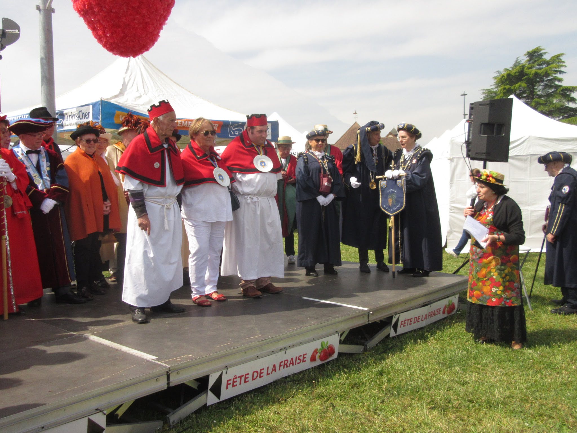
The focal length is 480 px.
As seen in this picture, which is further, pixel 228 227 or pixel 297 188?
pixel 297 188

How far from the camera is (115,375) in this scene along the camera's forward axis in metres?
2.76

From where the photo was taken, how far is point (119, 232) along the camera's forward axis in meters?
5.54

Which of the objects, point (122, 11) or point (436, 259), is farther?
point (436, 259)

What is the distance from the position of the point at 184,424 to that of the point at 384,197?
375cm

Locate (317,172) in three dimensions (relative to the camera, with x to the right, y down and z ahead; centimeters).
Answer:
(35, -53, 585)

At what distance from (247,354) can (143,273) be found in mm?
1176

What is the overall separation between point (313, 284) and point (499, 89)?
3793 centimetres

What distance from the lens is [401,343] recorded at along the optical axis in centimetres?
466

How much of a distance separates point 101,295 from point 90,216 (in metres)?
0.84

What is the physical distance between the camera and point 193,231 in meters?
4.49

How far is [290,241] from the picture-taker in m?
7.69

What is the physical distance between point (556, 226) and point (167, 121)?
4591mm

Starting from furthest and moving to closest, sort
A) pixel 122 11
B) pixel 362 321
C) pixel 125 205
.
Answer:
pixel 125 205 → pixel 362 321 → pixel 122 11

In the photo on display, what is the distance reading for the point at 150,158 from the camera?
3.97 metres

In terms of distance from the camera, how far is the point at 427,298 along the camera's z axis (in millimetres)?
5203

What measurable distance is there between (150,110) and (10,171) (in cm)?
128

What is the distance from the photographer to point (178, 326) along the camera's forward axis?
12.5ft

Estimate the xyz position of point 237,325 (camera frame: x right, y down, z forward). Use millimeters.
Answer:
(-409, 871, 3848)

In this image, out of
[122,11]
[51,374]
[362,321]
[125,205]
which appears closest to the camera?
[51,374]

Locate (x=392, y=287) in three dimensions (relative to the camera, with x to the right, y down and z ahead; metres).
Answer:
(1.17, 0.80, 5.42)

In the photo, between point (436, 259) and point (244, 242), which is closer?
point (244, 242)

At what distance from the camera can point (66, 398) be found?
244cm
